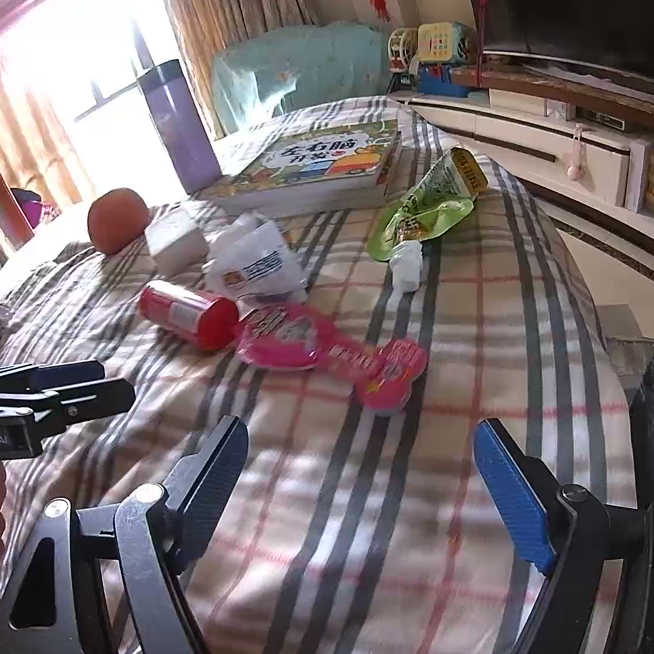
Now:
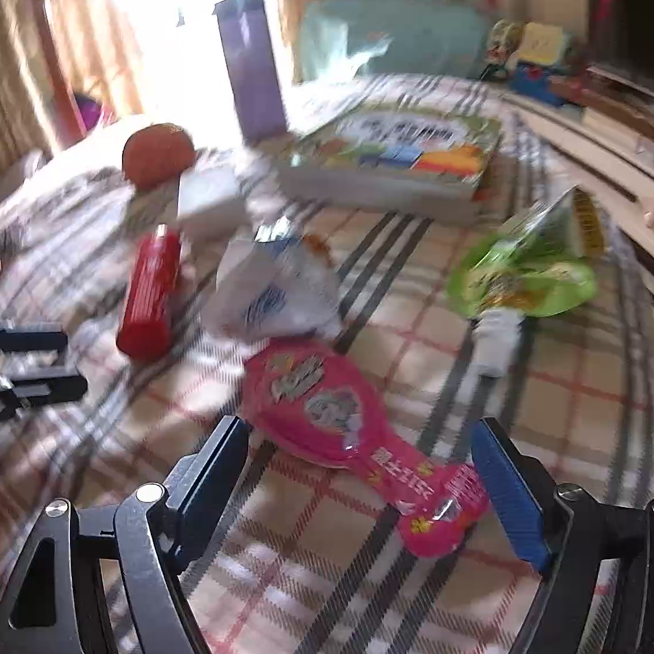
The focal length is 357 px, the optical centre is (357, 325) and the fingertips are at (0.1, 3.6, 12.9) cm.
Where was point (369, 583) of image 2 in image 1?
[356, 453]
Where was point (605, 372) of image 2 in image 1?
[502, 264]
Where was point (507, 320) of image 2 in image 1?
[412, 247]
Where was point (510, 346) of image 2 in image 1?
[420, 266]
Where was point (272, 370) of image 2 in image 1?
[251, 322]
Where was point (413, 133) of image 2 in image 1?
[325, 148]
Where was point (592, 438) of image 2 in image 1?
[503, 308]
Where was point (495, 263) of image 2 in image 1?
[398, 218]
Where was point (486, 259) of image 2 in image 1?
[393, 219]
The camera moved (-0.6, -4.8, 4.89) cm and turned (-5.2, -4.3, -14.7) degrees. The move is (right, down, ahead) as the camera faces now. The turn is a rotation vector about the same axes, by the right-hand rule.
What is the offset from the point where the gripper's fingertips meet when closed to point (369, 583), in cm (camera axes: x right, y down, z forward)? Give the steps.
Match in image 1: (356, 453)
Lens distortion: too large to triangulate
Estimated depth ≈ 9.7 cm
Right of the camera ≈ 0.4 cm
Down from the camera ≈ 8.7 cm
From the fingertips = (right, down, depth) - fingertips = (0.4, 8.7, 9.7) - (0.1, 3.6, 12.9) = (0.3, 5.1, -3.2) cm
If I closed now, would that point be between the fingertips? no
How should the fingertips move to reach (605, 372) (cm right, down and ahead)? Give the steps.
Match in image 1: (502, 264)
Lens distortion: too large to triangulate
Estimated depth ≈ 13.0 cm
Right of the camera ≈ 11.0 cm
Down from the camera ≈ 2.1 cm
From the fingertips = (right, down, depth) - fingertips = (11.0, 2.1, 13.0) - (0.1, 3.6, 12.9) = (10.9, -1.5, 0.1) cm
If I closed now, would that point be between the fingertips? no
